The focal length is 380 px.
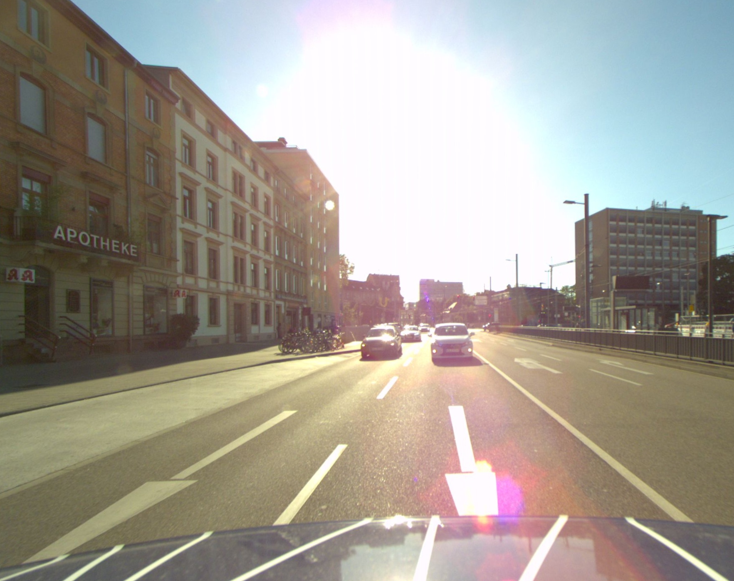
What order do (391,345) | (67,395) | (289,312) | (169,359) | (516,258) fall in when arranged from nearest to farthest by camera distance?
(67,395), (391,345), (169,359), (516,258), (289,312)

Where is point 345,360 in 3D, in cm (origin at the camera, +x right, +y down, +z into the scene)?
(-82, 324, 1753)

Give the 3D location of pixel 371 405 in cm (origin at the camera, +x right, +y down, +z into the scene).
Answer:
(15, 236, 772)

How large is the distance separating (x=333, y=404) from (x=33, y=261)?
52.0 feet

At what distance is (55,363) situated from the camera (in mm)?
16639

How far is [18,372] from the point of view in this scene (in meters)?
15.0

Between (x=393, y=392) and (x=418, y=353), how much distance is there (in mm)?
11389

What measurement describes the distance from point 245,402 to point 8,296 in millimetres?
13209

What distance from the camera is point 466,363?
46.4 feet

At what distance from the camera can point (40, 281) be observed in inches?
713

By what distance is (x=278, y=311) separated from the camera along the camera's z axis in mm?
40803

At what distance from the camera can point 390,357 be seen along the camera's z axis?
1831 centimetres

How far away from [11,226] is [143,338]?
7500 mm

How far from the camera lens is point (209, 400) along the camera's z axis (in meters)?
9.15

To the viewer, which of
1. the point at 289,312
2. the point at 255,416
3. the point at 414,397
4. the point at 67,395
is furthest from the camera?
the point at 289,312

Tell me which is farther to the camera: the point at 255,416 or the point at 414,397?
the point at 414,397

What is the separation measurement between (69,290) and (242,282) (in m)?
14.8

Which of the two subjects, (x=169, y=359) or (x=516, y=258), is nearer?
(x=169, y=359)

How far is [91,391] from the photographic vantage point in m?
10.3

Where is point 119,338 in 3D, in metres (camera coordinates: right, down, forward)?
(-11.95, 2.51, 21.38)

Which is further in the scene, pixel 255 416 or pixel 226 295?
pixel 226 295

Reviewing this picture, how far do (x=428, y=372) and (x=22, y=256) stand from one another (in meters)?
15.7

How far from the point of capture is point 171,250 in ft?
83.3
